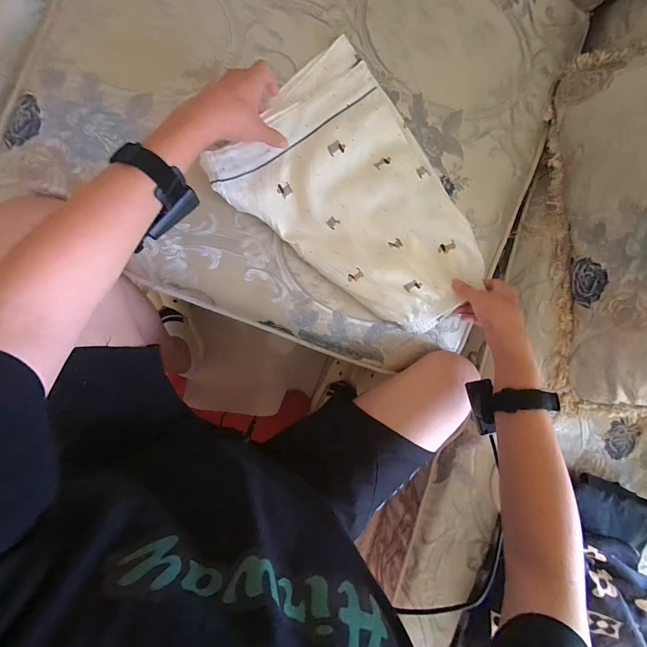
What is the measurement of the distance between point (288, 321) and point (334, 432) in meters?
0.193

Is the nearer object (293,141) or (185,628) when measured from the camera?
(185,628)

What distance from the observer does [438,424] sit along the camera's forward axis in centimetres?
48.8

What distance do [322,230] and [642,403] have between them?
539 millimetres

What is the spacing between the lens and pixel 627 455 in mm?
610

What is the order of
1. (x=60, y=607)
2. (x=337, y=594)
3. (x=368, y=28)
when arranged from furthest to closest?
(x=368, y=28) → (x=337, y=594) → (x=60, y=607)

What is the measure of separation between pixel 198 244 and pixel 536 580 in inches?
20.86

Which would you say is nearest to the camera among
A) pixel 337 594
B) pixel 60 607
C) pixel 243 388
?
pixel 60 607

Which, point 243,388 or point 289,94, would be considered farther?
point 243,388

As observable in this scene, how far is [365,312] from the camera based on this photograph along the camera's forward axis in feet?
1.667

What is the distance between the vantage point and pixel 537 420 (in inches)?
14.80

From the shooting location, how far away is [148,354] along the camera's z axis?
0.501 metres

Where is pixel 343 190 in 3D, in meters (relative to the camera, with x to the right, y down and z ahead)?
(0.029, -0.191, 0.479)

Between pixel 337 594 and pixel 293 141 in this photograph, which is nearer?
pixel 337 594

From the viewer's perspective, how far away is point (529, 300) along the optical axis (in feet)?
1.892

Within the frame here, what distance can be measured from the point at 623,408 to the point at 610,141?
0.396 meters

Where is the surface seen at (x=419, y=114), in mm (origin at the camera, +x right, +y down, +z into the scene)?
(146, -319, 510)

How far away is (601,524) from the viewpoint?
519 mm

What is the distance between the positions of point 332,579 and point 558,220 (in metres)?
0.616

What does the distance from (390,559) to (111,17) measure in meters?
0.949

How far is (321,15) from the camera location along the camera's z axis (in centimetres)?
47.2

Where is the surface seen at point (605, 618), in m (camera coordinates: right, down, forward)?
(0.401, 0.418, 0.474)

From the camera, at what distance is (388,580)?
2.035 feet
